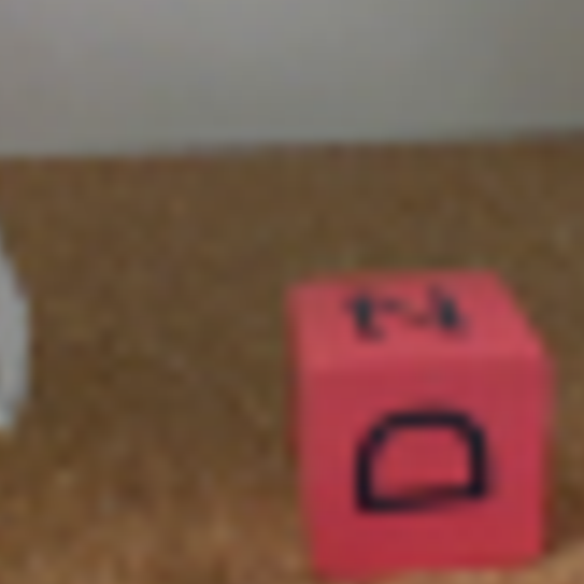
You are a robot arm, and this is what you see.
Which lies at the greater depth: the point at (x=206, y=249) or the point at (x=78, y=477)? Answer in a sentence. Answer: Between the point at (x=206, y=249) and the point at (x=78, y=477), the object deeper in the scene is the point at (x=206, y=249).
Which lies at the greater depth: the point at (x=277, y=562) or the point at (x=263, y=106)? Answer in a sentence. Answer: Between the point at (x=277, y=562) and the point at (x=263, y=106), the object deeper in the scene is the point at (x=263, y=106).
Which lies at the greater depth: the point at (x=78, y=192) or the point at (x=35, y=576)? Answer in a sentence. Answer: Between the point at (x=78, y=192) and the point at (x=35, y=576), the object deeper in the scene is the point at (x=78, y=192).
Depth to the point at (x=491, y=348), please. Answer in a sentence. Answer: The z-distance from the camera to the point at (x=491, y=348) is 208 mm.
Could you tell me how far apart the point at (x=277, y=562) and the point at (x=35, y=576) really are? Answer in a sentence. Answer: From the point at (x=277, y=562) to the point at (x=35, y=576) it is 35 mm.
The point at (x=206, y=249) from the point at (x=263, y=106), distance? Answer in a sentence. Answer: From the point at (x=206, y=249) to the point at (x=263, y=106) it is 113 mm.
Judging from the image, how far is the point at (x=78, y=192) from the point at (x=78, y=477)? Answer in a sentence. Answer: Going straight from the point at (x=78, y=192) to the point at (x=78, y=477) covers 178 mm.
